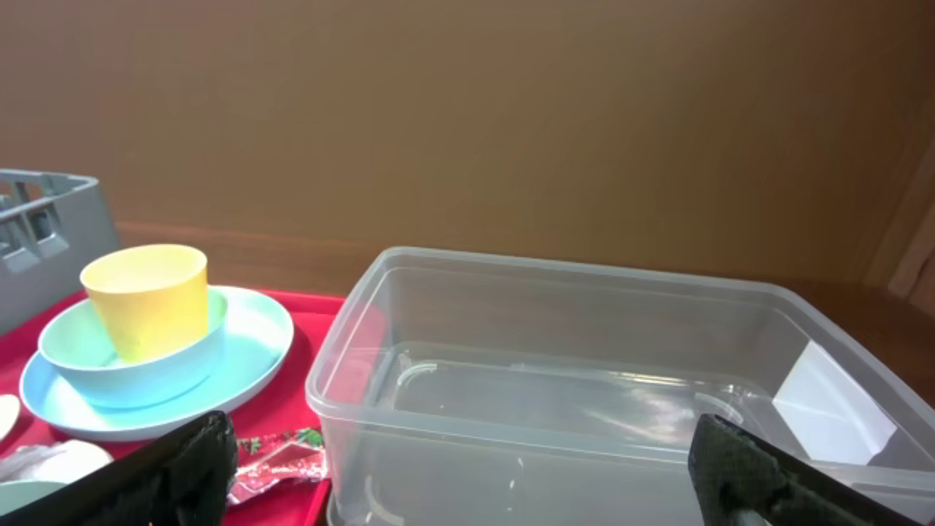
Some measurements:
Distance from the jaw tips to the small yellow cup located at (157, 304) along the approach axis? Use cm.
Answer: 20.3 cm
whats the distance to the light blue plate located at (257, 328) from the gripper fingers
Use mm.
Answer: 371 mm
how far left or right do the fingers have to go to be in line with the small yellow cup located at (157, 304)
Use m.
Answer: 0.208 m to the left
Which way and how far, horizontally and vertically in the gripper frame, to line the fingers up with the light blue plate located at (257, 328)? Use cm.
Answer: 18.3 cm to the left; 15.6 cm down
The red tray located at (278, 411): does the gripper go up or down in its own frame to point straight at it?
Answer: Down
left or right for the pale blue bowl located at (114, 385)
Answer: Left
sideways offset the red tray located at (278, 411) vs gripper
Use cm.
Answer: 13.4 cm to the left
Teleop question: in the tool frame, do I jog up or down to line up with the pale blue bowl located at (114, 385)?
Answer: Down
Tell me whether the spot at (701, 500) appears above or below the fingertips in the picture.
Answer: Below
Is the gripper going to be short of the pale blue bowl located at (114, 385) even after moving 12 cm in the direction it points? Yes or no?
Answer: Yes
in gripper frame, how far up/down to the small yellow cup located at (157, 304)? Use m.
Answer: 0.087 m down
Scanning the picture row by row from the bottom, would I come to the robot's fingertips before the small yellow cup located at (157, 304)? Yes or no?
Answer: Yes
